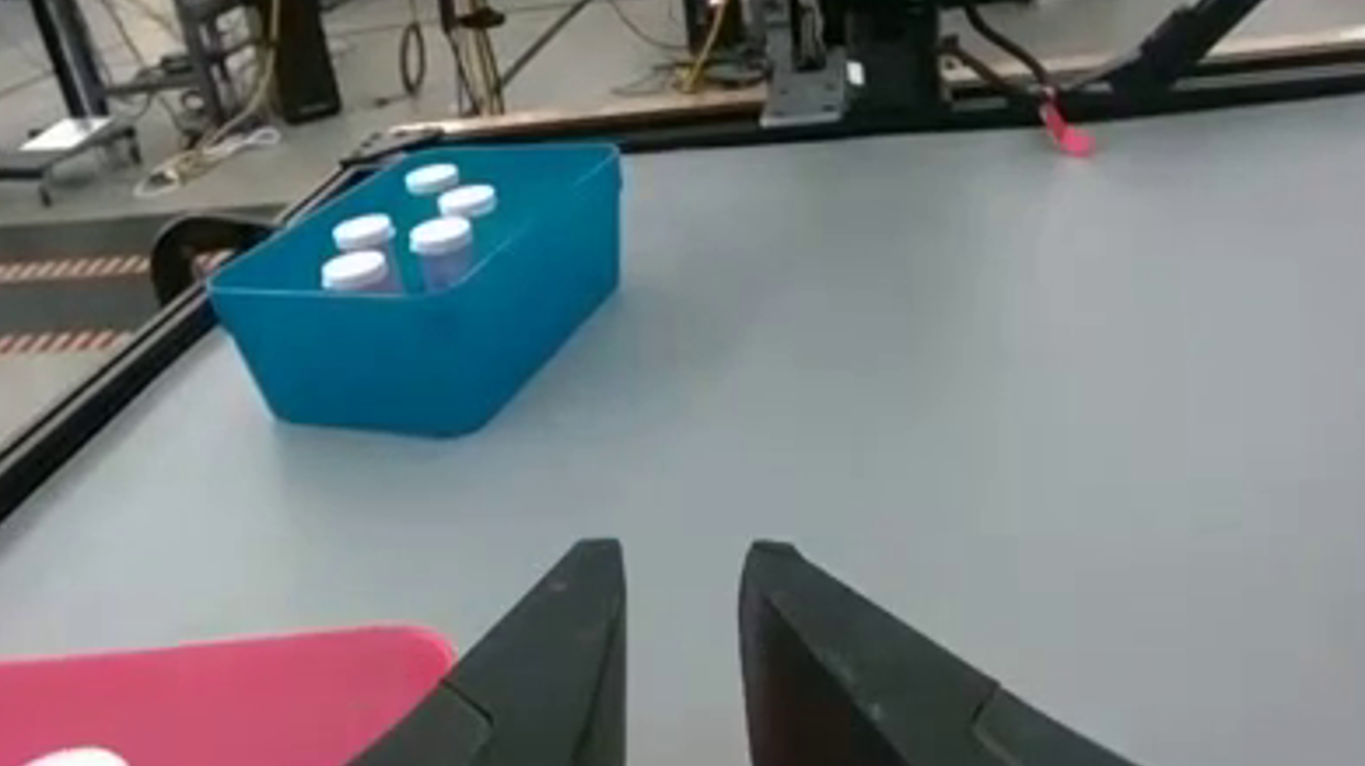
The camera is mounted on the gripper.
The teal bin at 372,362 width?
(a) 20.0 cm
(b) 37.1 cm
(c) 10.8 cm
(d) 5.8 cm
(a) 20.0 cm
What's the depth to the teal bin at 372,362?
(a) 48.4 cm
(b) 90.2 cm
(a) 48.4 cm
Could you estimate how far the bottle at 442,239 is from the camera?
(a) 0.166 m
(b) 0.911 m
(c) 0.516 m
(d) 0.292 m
(c) 0.516 m
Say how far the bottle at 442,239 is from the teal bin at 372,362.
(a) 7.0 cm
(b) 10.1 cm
(a) 7.0 cm
